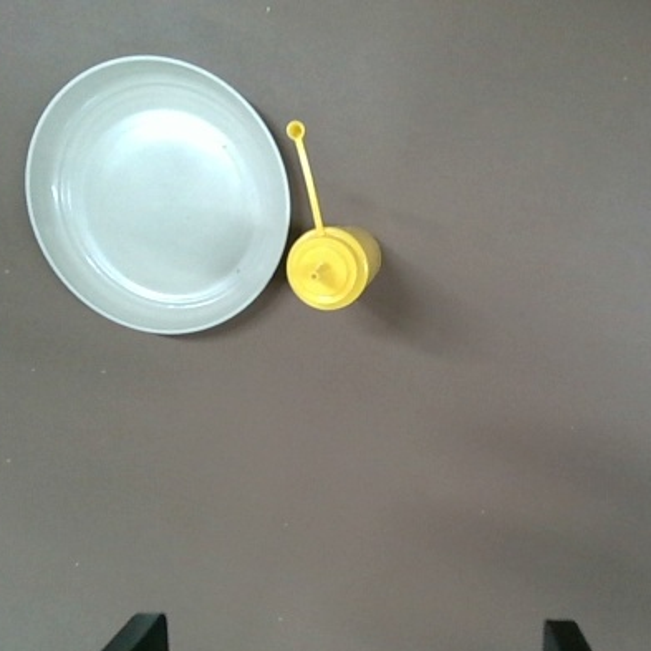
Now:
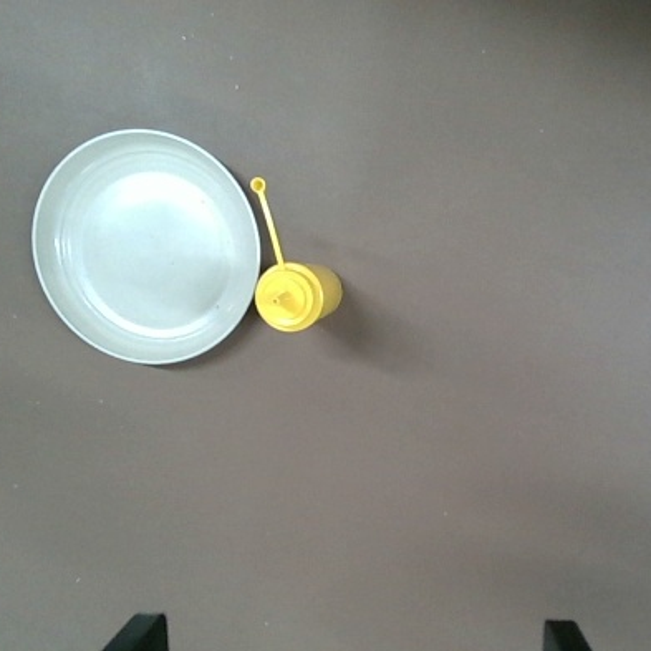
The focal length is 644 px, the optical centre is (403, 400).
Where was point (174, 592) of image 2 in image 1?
[179, 581]
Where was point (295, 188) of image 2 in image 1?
[332, 135]
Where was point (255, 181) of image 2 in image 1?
[293, 125]
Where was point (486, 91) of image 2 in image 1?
[563, 28]
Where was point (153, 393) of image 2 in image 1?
[162, 365]
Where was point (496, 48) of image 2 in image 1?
out of view
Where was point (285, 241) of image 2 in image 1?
[321, 198]
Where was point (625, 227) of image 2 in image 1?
out of view
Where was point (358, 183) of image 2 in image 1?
[406, 132]
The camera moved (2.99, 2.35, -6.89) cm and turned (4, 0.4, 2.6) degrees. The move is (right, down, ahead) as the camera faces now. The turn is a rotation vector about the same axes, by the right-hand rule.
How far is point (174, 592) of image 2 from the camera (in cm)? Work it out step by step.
Match in image 1: (179, 581)
Lens distortion: small
With the camera's turn undone = (179, 581) rotated by (-4, -0.4, -2.6) degrees = (178, 642)
Parallax in y = 642 - 592 = 50 px
Pixels from centre = 642 - 400 = 242 px
Depth = (focal length * move down - pixels from centre * move ahead) / parallax = (644 * 2.35 - 242 * (-6.89)) / 50 = (1513.4 - (-1667.38)) / 50 = 3180.78 / 50 = 63.6 cm
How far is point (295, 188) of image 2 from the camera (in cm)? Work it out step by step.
Match in image 1: (332, 135)
Lens distortion: small
With the camera's turn undone = (332, 135) rotated by (-4, -0.4, -2.6) degrees = (319, 189)
Parallax in x = 319 - 295 = 24 px
Pixels from centre = 319 - 403 = -84 px
Depth = (focal length * move right - pixels from centre * move ahead) / parallax = (644 * 2.99 - (-84) * (-6.89)) / 24 = (1925.56 - 578.76) / 24 = 1346.8 / 24 = 56.1 cm
